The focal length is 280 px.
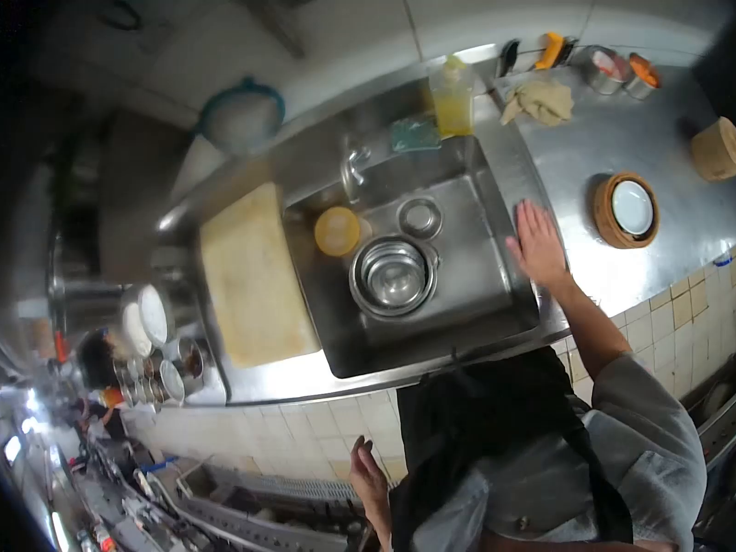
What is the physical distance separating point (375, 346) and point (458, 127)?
2.214 ft

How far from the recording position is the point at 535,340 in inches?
19.65

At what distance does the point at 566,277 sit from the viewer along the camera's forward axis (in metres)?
0.43

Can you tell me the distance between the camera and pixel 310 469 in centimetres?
195.2

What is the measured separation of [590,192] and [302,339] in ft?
2.46

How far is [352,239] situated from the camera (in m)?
0.79

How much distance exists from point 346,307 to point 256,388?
39.5cm

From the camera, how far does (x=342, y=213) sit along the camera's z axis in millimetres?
783

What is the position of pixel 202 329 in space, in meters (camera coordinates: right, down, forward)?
(-0.555, 0.175, 0.817)

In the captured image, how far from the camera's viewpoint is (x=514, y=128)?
0.50 meters

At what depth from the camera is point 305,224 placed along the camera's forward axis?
83.2 centimetres

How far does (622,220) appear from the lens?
390 mm

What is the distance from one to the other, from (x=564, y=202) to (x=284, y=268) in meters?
0.66

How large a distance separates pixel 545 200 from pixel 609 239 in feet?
0.56

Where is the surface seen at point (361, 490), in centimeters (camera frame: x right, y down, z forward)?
(-2.5, 42.0, 43.8)

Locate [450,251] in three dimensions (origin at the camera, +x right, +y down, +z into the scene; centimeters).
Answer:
(25.9, -7.8, 86.4)

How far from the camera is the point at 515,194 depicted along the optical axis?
51.6 centimetres
